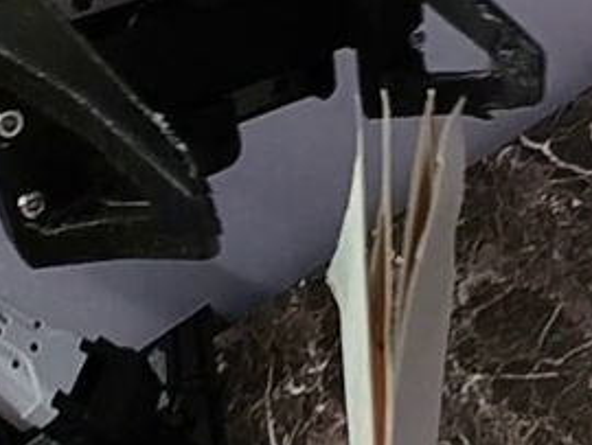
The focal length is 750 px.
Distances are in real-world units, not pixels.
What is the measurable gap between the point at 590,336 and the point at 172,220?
403 millimetres

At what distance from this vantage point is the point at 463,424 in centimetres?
47.9

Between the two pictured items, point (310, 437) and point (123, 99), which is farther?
point (310, 437)

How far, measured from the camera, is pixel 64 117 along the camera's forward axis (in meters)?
0.143

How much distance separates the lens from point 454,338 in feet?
1.770

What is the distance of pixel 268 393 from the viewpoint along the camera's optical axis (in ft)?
2.031

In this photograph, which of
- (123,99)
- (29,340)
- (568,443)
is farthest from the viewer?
(29,340)

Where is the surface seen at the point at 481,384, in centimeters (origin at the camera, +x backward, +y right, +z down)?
(-49.3, 12.5, 11.0)

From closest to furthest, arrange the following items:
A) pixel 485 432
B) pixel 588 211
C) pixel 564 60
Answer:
pixel 485 432
pixel 588 211
pixel 564 60

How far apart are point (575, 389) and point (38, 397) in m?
0.357

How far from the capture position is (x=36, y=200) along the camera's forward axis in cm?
17.2

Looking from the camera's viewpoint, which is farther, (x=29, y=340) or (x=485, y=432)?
(x=29, y=340)

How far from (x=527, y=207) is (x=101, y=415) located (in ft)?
1.207

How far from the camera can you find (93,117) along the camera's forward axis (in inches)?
5.42

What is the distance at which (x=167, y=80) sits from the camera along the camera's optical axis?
20.8 centimetres

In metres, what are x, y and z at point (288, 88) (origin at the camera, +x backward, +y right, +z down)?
(-0.235, -0.003, -0.042)

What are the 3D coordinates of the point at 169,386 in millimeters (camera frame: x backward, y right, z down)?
(-695, -121, 154)

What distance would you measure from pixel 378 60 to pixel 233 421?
0.464 metres

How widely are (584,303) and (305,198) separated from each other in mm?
305

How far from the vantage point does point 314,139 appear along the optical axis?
0.689m

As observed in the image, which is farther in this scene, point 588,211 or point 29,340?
point 588,211

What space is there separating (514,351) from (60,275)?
45.5 centimetres

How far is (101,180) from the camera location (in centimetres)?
17.5
